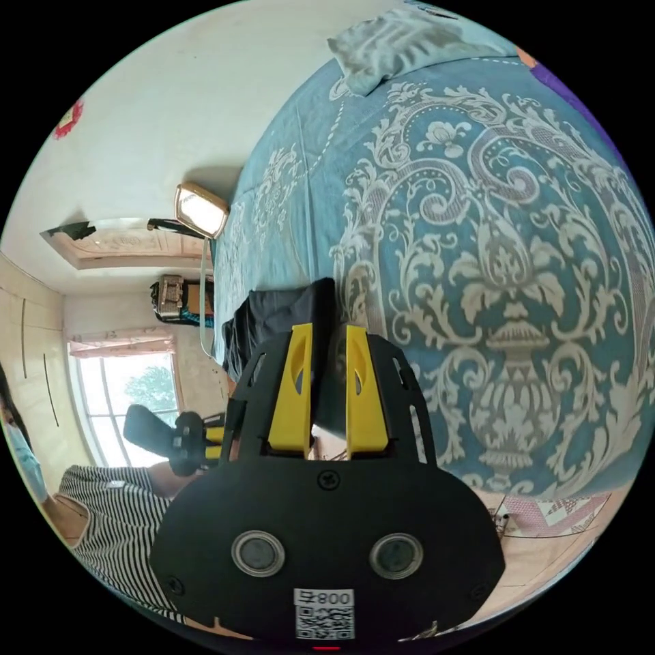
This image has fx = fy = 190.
* **dist the spot at (338, 336) to the spot at (235, 256) (inches):** 30.5
* **depth at the spot at (338, 336) (inches):** 10.4
* **the spot at (222, 310) vs the spot at (343, 211) nearer:** spot at (343, 211)
* **camera distance the spot at (202, 359) minus the spot at (235, 256) (inches):** 94.5
* **depth to the spot at (465, 397) (inches):** 5.4
* **Distance (the spot at (209, 387), the spot at (465, 397)) (inches):** 162.2
* **distance between the spot at (202, 359) and the spot at (222, 310) (inches):** 113.4
* **camera depth of the spot at (209, 387) (inches):** 128.0
